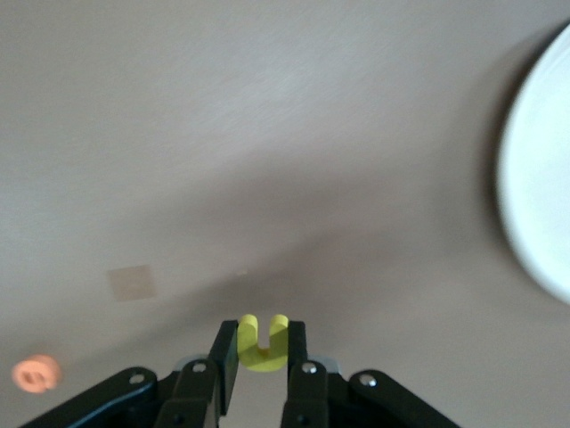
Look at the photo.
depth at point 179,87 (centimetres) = 21
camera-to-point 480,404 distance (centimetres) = 25
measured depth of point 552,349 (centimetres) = 24
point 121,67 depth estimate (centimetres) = 21
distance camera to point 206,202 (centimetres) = 22
